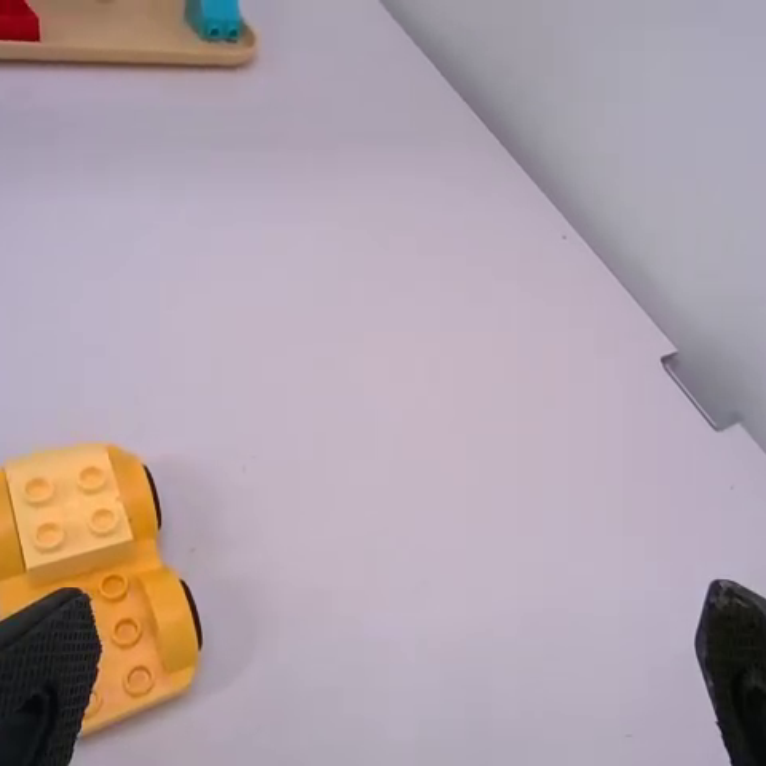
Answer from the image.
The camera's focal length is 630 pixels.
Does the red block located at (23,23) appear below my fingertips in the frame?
No.

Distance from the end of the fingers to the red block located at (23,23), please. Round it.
Around 0.43 metres to the red block located at (23,23).

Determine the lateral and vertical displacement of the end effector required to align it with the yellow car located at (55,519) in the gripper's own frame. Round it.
Aligning the claw with the yellow car located at (55,519) in the gripper's frame takes 0.11 metres left and 0.05 metres down.

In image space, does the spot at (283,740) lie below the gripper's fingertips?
Yes.

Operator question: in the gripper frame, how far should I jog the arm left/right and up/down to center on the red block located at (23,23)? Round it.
The sideways and vertical offset from the gripper's axis to the red block located at (23,23) is 0.22 metres left and 0.11 metres up.

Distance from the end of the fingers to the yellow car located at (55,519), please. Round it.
Around 0.15 metres to the yellow car located at (55,519).

